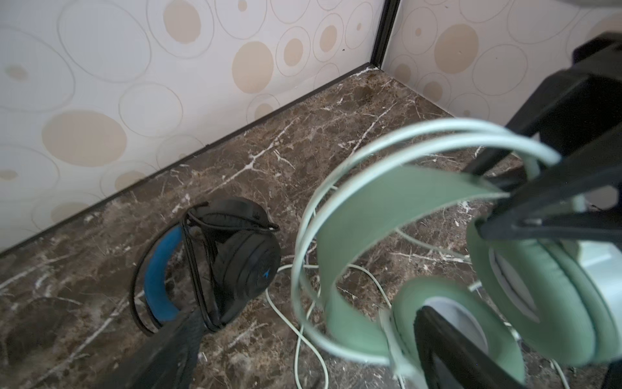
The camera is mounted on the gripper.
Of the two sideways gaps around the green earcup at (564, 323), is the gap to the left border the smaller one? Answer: no
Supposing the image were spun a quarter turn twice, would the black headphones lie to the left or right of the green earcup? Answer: right
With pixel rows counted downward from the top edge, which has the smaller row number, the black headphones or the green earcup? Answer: the black headphones
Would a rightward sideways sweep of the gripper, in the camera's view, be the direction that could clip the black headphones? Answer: no
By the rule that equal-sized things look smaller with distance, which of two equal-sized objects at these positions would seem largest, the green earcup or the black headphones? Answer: the green earcup
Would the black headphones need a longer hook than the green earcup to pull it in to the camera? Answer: yes
